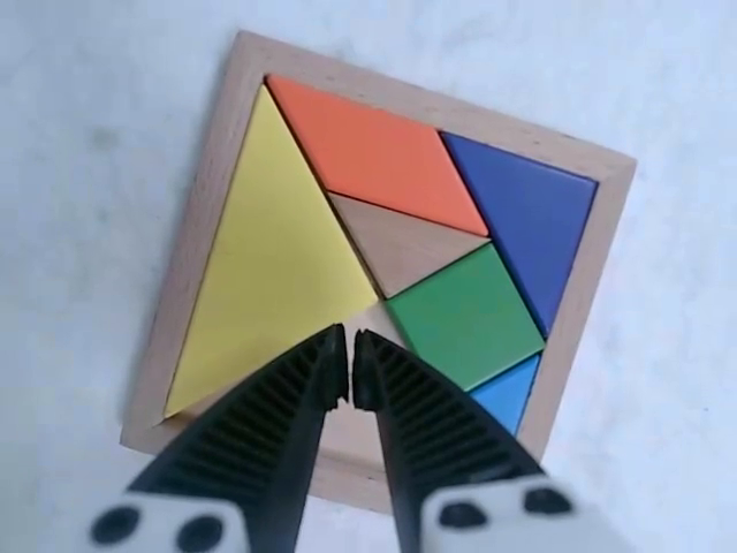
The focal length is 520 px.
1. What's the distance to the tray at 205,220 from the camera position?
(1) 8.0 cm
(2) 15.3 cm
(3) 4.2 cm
2
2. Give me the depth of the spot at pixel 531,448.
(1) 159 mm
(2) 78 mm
1
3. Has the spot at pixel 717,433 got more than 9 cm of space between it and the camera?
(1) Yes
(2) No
1
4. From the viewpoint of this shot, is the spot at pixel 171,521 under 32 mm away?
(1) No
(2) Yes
1
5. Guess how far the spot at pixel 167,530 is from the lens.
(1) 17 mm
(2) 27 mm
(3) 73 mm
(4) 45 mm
3
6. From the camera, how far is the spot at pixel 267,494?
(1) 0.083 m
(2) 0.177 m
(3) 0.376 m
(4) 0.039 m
1
